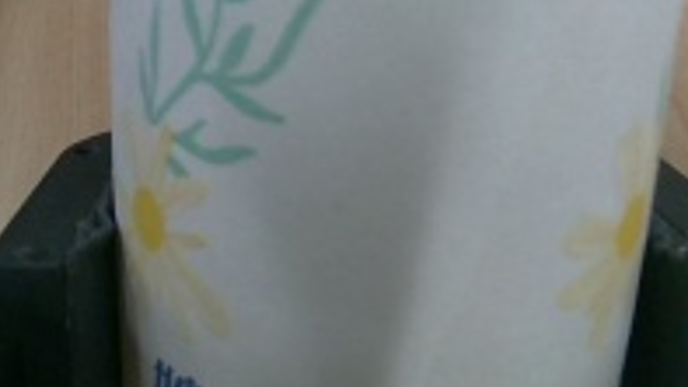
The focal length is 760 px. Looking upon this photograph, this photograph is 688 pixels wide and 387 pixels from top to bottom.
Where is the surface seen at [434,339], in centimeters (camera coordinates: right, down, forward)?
(0.7, 1.2, 6.5)

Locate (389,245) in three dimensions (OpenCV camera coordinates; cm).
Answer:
(0.3, 0.4, 6.2)

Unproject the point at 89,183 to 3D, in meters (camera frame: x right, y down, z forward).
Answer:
(-0.029, -0.001, 0.083)

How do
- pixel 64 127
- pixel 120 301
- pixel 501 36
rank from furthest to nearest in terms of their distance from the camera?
pixel 64 127
pixel 120 301
pixel 501 36

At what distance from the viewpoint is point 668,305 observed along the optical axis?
7.7 cm

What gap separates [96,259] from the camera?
7.3 centimetres

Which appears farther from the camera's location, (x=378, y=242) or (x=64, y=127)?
(x=64, y=127)

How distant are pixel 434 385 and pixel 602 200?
2.1 centimetres

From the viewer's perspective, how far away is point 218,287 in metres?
0.07

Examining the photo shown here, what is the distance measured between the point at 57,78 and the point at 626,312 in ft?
0.59

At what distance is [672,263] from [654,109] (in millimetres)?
17

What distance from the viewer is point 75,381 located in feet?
0.23

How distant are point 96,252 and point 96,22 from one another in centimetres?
17.1

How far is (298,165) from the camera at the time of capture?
0.06 metres

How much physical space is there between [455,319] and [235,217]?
0.02 m

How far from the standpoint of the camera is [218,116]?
0.06 metres

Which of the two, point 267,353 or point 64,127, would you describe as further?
point 64,127

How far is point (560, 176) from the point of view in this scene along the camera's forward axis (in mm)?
63

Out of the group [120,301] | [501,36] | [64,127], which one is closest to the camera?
[501,36]

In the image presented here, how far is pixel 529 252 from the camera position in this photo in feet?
0.21

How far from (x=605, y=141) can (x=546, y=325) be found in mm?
17

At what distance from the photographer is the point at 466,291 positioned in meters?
0.06
